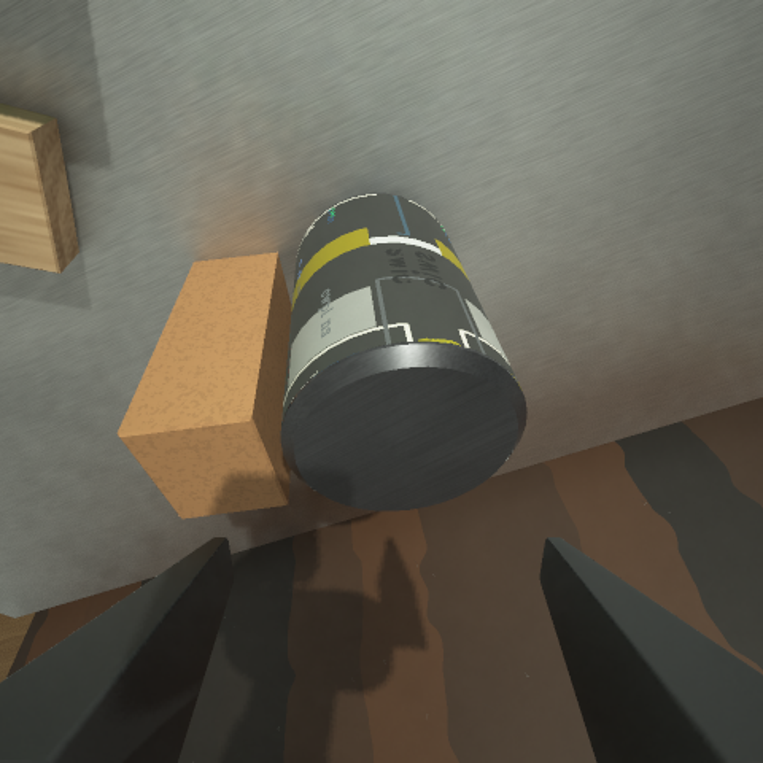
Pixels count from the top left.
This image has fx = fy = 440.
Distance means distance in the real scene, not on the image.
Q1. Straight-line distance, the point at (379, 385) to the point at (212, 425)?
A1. 5.1 cm

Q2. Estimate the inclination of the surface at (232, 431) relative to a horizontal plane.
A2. 1°

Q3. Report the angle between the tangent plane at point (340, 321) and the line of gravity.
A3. 0°

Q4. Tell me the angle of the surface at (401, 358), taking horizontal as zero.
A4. 45°

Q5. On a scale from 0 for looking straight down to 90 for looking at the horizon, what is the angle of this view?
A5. 43°

